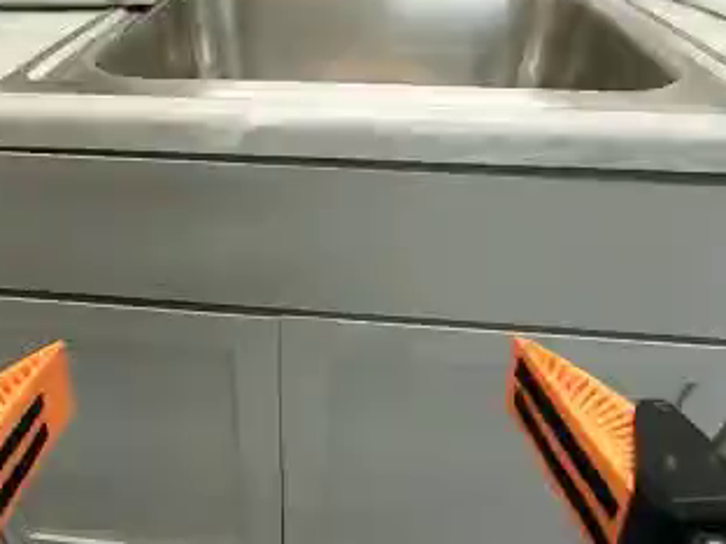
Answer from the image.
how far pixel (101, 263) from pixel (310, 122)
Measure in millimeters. Estimated: 238 millimeters.
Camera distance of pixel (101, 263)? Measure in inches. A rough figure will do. Depth: 19 inches.
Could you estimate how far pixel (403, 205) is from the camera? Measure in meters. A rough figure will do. The depth is 0.45 meters.
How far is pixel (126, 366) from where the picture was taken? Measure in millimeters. Around 572 millimeters.
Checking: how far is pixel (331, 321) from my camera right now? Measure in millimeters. That's 529 millimeters.
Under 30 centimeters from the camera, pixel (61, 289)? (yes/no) no
